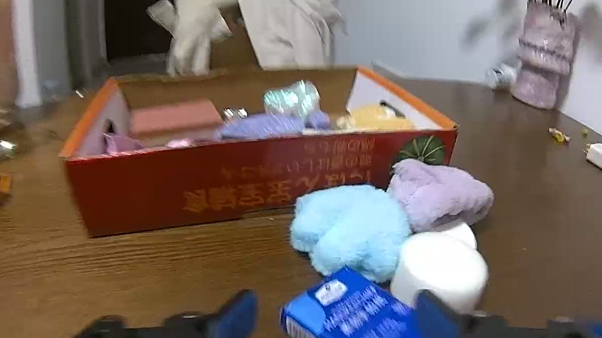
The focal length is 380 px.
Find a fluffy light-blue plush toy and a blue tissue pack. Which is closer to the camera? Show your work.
Fluffy light-blue plush toy: pixel (356, 226), depth ≈ 24.9 cm
Blue tissue pack: pixel (350, 323), depth ≈ 18.7 cm
Compare the depths: 18.7 < 24.9
Closer to the camera: blue tissue pack
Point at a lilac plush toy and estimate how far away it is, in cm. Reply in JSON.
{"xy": [433, 194], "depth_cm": 26.8}
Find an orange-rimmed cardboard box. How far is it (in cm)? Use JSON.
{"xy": [227, 179], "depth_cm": 26.7}
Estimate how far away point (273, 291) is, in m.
0.235
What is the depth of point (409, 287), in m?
0.223
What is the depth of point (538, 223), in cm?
33.8
